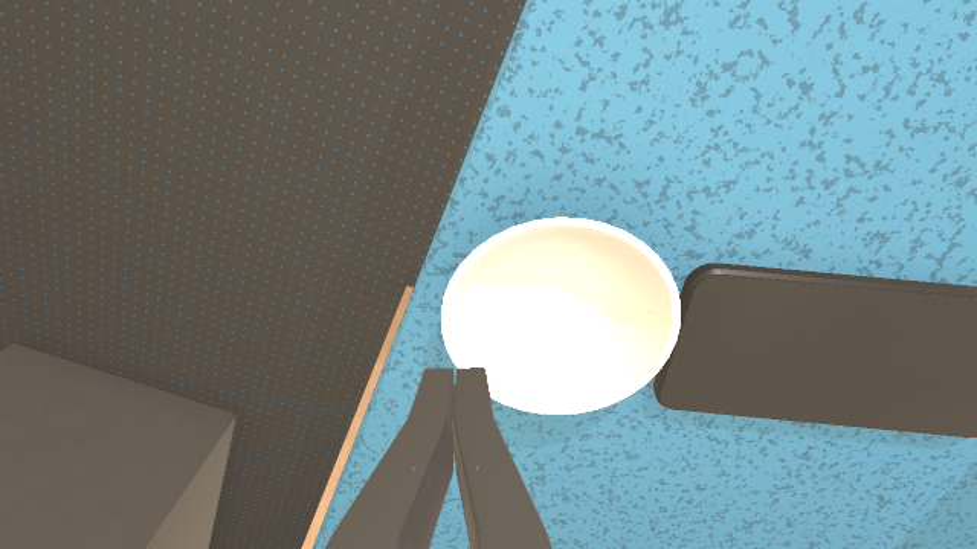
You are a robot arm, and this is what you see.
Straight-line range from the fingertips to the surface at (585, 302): 3.5 inches.
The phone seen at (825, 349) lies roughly 6.4 inches from the fingertips.
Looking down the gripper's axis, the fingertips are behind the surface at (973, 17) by 2.8 inches.
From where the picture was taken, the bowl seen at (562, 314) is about 8.2 inches away.
